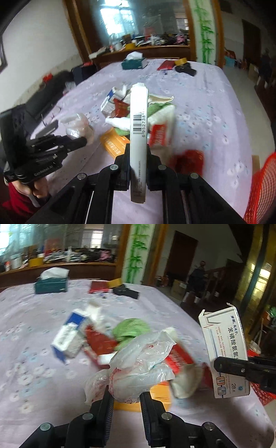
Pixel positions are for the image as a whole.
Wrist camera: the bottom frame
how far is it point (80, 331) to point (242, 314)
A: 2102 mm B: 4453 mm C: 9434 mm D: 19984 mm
A: 2102 mm
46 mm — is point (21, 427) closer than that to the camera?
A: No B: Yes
A: No
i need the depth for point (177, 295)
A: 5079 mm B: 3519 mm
B: 3519 mm
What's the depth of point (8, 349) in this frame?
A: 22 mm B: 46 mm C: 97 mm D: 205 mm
D: 205 mm
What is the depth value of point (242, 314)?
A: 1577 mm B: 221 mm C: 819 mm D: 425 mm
A: 1577 mm
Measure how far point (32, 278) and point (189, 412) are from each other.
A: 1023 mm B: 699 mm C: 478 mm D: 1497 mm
A: 1023 mm
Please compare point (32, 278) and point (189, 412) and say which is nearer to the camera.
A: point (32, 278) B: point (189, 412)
B: point (189, 412)
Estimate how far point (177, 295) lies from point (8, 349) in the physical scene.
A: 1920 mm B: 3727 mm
B: 3727 mm
